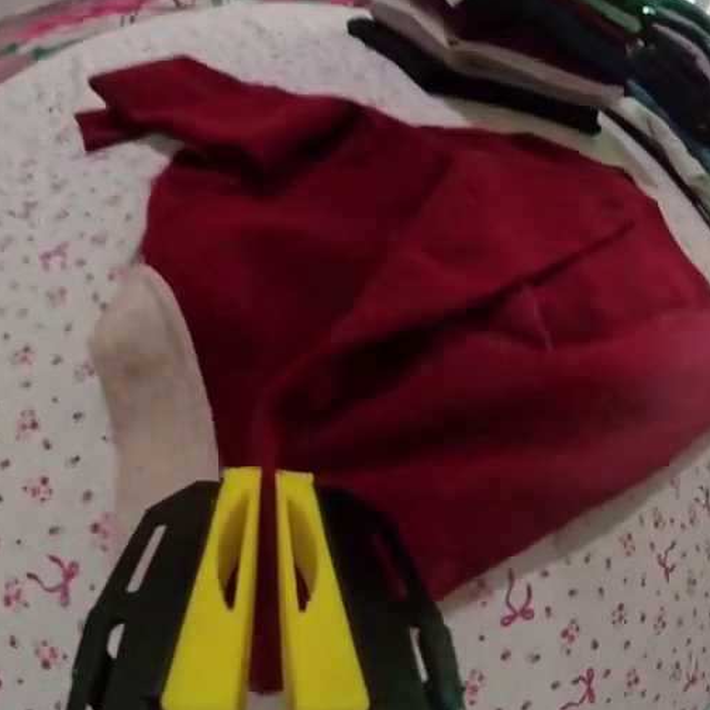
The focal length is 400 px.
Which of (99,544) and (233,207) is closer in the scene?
(99,544)

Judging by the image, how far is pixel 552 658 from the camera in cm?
18.8

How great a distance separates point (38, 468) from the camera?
0.176 meters

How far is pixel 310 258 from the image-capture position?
0.272m

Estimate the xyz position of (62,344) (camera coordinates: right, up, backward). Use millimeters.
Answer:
(-191, 19, -222)

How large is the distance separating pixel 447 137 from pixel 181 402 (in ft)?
1.304

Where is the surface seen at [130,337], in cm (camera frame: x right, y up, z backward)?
(-12.2, 1.6, -19.9)

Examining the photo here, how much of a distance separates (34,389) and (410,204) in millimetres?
318

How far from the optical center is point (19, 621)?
12.7 centimetres

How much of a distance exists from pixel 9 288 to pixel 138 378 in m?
0.168

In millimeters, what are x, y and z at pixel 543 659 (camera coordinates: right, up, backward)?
(130, -174, -187)

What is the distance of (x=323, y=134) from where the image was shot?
34.7 centimetres

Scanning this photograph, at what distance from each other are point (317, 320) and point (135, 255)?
149 millimetres

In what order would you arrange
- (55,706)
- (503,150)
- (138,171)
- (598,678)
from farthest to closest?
1. (503,150)
2. (138,171)
3. (598,678)
4. (55,706)

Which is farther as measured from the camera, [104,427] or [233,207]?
[233,207]

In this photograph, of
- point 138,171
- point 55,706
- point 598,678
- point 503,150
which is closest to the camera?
point 55,706

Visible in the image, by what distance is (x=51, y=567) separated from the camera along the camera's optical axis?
0.491 ft

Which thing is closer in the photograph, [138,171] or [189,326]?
[189,326]

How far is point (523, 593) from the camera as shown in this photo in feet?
0.674

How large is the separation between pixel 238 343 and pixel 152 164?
24.2 centimetres

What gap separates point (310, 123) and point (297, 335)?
0.716ft

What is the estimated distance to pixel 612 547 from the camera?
237 millimetres

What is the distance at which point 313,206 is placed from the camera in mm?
315
